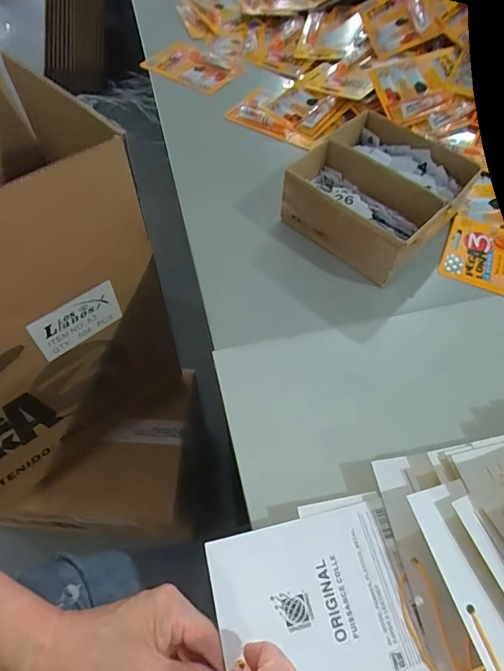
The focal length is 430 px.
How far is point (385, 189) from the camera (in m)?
0.483
